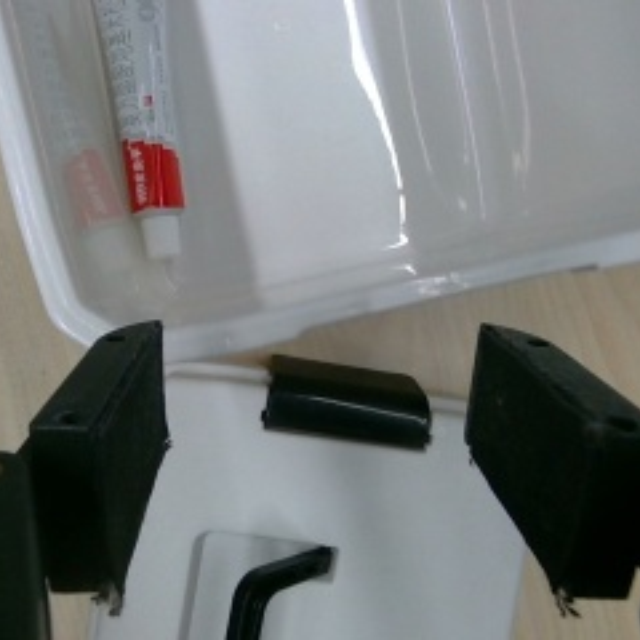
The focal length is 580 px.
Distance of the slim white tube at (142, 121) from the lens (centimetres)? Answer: 22.8 centimetres
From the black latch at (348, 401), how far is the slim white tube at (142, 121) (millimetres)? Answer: 138 millimetres
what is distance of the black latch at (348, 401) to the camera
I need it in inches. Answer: 9.2 inches
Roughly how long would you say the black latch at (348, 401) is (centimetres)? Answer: 6.8 centimetres
